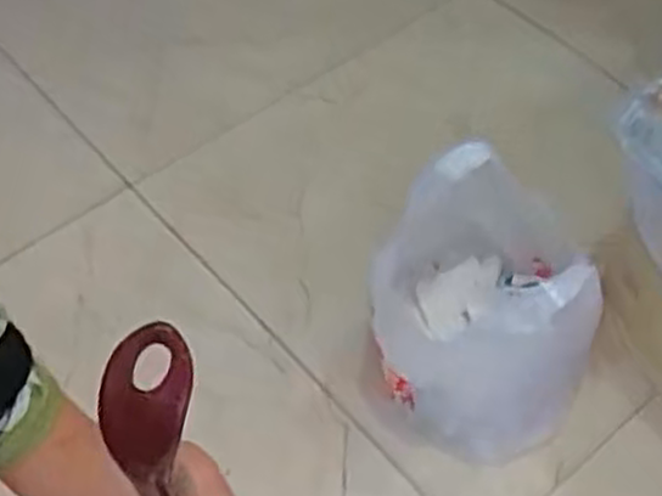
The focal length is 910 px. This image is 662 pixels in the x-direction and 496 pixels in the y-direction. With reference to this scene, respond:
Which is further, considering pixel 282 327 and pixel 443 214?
pixel 282 327

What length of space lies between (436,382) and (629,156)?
361 mm

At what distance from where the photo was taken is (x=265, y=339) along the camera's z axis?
129.2 cm

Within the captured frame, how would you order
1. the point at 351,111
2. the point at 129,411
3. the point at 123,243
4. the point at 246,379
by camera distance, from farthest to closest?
the point at 351,111 > the point at 123,243 > the point at 246,379 > the point at 129,411

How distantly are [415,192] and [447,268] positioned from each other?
0.717ft

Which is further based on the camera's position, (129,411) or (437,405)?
(437,405)

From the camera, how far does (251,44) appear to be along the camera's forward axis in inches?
68.17

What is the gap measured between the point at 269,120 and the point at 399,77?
271 mm

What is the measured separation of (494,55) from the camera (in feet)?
5.860

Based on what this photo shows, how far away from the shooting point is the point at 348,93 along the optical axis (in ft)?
5.310

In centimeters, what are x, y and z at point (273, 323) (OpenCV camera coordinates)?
(-8.3, 10.9, 130.5)

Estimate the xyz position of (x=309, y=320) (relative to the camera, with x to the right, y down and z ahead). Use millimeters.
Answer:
(-30, 103, 1296)

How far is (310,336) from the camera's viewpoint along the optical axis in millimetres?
1287

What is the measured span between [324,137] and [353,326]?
18.88 inches

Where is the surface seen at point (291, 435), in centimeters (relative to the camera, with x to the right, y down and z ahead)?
(-5.3, 25.1, 121.7)

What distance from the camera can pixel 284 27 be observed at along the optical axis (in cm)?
173.4

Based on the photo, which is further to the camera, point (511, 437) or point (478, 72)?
point (478, 72)

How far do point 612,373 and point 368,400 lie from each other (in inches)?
13.57

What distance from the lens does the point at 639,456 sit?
3.941 feet

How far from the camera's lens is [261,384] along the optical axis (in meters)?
1.253

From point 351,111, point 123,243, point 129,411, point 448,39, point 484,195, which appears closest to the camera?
point 129,411

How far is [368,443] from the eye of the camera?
1.209 m

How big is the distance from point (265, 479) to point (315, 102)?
72.6cm
